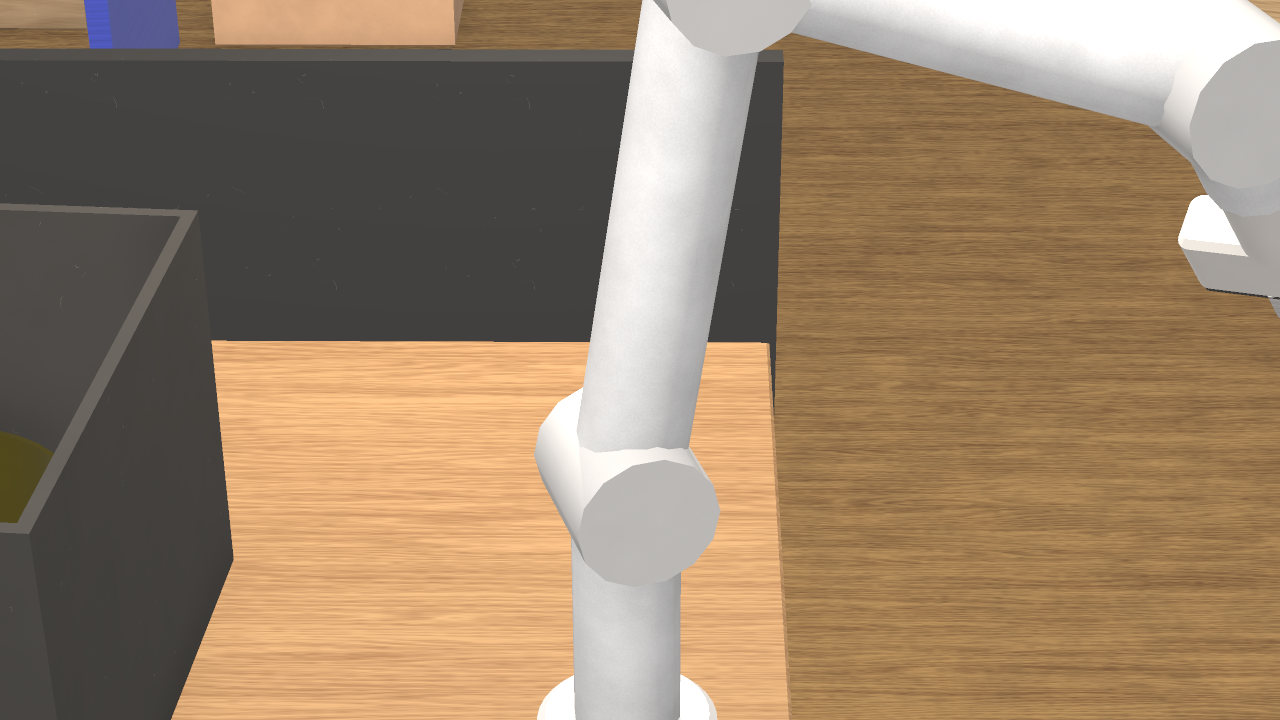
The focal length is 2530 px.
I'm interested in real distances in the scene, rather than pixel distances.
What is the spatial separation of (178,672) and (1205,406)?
2.215 meters

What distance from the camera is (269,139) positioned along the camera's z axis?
1.702 m

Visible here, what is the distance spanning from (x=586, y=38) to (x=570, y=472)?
3262 millimetres

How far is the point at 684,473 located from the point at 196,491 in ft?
1.047

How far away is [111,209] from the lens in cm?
131.5

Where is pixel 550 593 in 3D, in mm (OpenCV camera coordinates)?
(-49, 129, 1395)

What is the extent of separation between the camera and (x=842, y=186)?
3860mm

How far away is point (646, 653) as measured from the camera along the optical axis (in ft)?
3.938

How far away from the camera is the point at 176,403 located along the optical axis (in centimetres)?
128.6

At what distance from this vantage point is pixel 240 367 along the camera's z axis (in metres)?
1.610

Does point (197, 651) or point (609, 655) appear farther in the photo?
point (197, 651)

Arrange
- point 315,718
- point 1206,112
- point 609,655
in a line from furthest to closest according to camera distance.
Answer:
1. point 315,718
2. point 609,655
3. point 1206,112

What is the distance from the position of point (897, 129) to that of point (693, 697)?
285.6 cm

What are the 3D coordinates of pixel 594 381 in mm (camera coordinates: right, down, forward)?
(-21, 10, 1141)

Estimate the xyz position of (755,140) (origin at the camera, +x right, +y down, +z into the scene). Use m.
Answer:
(0.078, -0.147, 1.697)

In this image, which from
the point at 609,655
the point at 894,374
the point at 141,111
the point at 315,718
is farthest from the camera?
the point at 894,374

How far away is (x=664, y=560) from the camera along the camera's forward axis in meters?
1.162

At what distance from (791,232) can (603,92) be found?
2.062 metres

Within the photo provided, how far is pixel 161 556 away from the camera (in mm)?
1269

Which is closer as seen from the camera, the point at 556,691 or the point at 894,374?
the point at 556,691

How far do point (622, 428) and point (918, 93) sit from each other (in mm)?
3090

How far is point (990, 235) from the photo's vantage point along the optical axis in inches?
146.38

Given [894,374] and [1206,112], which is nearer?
[1206,112]
